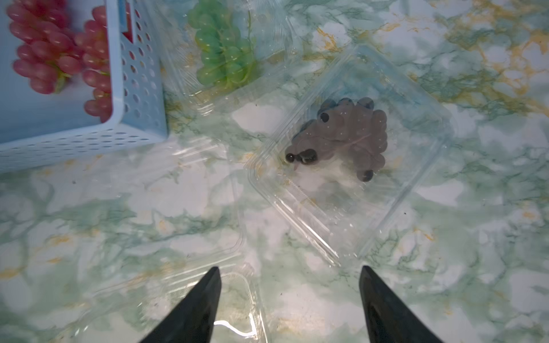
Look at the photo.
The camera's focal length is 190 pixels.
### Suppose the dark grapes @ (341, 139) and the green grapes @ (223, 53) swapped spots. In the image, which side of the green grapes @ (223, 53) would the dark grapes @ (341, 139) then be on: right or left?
left

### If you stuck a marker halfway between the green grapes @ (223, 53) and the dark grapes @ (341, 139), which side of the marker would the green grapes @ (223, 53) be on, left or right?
left

